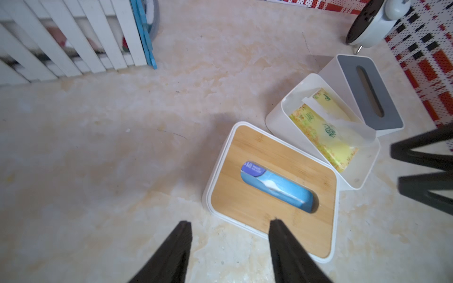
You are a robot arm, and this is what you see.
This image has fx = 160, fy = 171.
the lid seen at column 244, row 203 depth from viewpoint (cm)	19.5
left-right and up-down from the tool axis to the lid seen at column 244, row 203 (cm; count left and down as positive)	-1.9, 6.6
